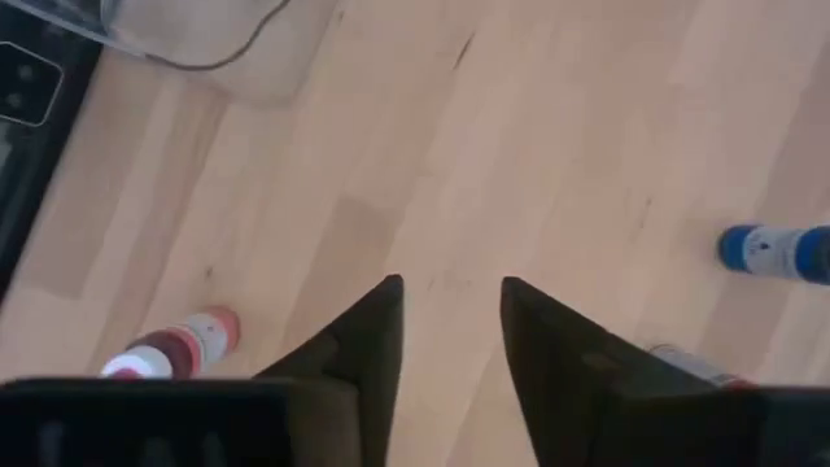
(1) hey, could you tell me where the small bottle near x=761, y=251 is compared to the gripper's fingertips? i'd like x, y, z in m, with the camera's axes being x right, y down, z forward.
Solution: (0.218, -0.005, 0.164)
